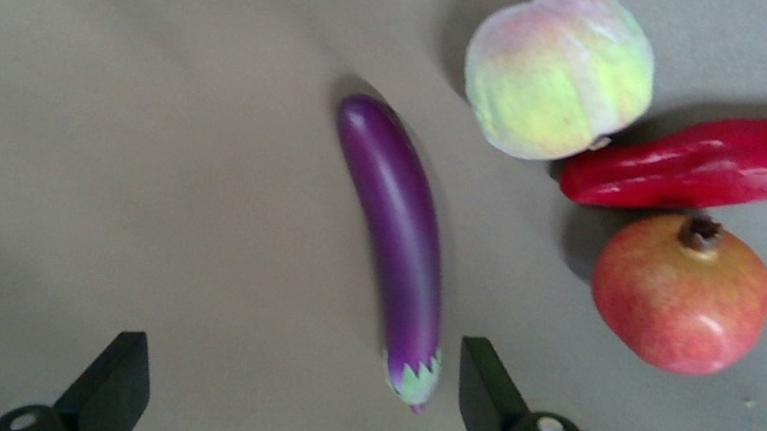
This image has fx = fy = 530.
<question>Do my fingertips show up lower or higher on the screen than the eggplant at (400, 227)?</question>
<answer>lower</answer>
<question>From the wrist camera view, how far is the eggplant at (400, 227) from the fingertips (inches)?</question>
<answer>5.7</answer>
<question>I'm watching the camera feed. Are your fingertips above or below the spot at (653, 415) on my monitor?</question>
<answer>above</answer>
